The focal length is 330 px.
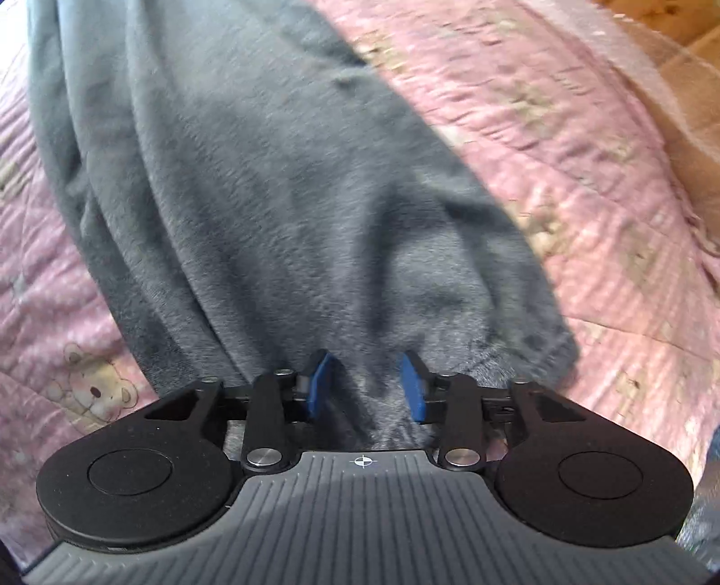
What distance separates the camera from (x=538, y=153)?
22.6 cm

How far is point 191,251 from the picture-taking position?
5.94 inches

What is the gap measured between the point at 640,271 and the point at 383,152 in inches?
10.37

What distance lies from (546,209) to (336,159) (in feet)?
0.516

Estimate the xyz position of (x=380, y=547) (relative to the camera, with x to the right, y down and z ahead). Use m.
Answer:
(0.002, 0.036, 0.037)

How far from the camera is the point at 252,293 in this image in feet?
0.492

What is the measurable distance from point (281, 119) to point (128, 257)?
11.3 cm

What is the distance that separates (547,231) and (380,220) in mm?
138

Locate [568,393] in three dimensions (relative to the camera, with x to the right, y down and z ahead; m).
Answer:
(0.145, 0.075, 0.203)

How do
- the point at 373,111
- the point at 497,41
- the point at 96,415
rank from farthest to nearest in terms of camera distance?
the point at 497,41 → the point at 373,111 → the point at 96,415

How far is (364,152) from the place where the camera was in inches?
7.00

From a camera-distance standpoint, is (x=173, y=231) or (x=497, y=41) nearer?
(x=173, y=231)

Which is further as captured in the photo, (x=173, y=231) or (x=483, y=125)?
(x=483, y=125)

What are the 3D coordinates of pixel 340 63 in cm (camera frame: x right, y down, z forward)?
(-1.9, -15.7, 19.4)

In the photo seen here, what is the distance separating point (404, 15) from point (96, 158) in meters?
0.264

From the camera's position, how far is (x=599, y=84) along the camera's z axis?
0.262 m

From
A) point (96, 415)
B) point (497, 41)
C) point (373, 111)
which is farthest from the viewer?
point (497, 41)

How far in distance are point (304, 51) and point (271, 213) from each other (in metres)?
0.131

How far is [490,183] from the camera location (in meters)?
0.211

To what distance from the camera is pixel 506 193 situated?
0.699ft

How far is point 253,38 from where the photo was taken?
0.579ft

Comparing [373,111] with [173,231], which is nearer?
[173,231]

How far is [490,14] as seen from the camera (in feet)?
0.786
